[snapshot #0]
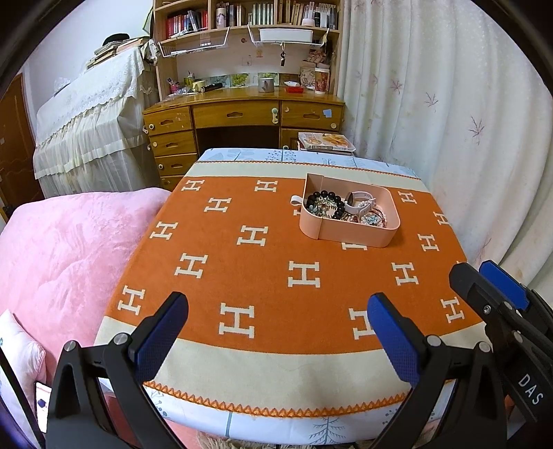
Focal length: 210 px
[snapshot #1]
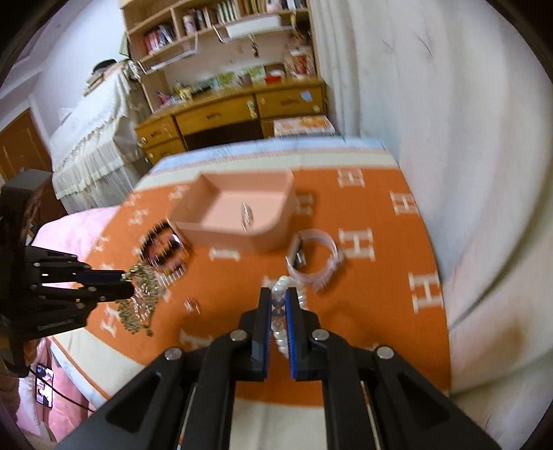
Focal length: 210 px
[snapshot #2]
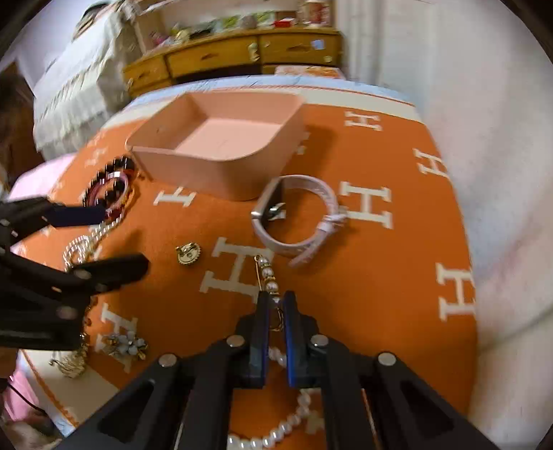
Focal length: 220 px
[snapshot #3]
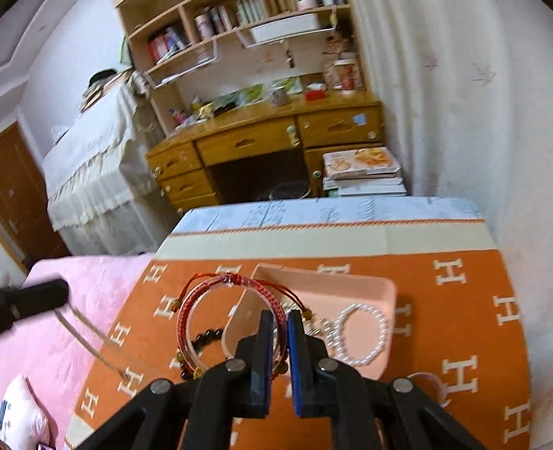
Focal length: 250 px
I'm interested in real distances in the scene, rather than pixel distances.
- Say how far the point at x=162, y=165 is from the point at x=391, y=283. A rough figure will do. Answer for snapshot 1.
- Roughly 66 cm in a straight line.
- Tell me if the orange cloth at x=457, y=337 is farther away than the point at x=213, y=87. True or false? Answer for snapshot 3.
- False.
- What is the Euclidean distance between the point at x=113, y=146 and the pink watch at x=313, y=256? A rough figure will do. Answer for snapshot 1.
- Around 152 cm, point to point.
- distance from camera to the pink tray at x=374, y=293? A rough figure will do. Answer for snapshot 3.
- 27 cm, roughly.
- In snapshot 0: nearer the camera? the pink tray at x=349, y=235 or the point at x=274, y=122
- It looks like the pink tray at x=349, y=235 is nearer.
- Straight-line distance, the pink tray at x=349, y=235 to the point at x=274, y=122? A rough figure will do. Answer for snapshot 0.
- approx 96 cm
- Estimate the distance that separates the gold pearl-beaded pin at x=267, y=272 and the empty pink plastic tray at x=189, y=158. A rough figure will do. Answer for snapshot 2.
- Around 11 cm.
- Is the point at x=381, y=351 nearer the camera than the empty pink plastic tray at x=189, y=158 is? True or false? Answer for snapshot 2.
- True.
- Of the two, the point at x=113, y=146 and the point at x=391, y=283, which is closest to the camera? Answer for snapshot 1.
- The point at x=391, y=283 is the nearer one.
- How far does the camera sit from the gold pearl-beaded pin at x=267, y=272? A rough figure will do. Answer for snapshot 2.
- 15 cm from the camera.
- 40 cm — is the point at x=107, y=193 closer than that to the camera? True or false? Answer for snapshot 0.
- False.
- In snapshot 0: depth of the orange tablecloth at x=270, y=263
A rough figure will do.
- It's about 32 cm away.
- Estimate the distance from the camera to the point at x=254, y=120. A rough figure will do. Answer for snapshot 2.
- About 25 cm from the camera.
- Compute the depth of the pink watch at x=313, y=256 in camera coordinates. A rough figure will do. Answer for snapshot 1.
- The depth is 26 cm.
